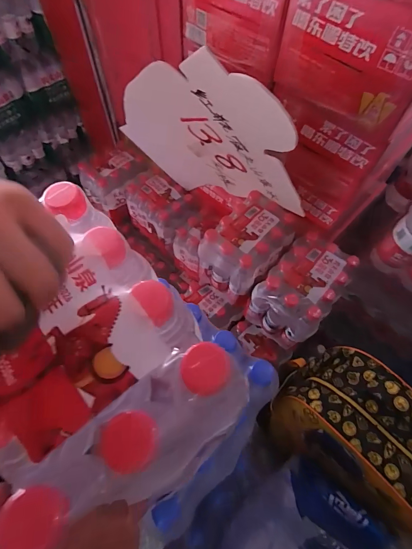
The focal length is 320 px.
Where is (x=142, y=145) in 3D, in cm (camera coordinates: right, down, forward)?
(-21.1, -42.7, 105.9)

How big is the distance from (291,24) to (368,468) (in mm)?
757

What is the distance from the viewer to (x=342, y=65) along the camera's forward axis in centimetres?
56.4

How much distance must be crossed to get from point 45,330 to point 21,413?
50 millimetres

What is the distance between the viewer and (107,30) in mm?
1003

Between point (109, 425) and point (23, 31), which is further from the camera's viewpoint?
point (23, 31)

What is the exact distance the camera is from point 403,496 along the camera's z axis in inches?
18.35

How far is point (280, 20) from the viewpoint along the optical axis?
590 millimetres

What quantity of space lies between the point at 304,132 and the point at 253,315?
1.564 feet

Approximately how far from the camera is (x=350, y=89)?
0.579 metres

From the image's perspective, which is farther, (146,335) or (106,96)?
(106,96)

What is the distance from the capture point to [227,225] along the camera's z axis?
2.765 ft

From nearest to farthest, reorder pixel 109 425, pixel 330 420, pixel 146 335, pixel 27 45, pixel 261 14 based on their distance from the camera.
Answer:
pixel 109 425 → pixel 146 335 → pixel 330 420 → pixel 261 14 → pixel 27 45

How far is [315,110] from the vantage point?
0.659 m

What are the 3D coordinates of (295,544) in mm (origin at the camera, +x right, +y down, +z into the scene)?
(119, 359, 425)

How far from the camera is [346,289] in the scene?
98.8 centimetres

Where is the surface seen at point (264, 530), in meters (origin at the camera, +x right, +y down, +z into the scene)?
(0.080, 0.351, 0.439)

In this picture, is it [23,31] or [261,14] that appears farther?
[23,31]

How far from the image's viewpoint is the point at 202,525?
0.507 metres

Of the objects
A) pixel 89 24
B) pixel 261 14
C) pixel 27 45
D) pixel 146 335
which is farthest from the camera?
pixel 27 45

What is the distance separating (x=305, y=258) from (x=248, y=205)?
0.214 metres

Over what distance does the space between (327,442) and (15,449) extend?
0.534 m

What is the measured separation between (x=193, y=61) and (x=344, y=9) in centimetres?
25.2
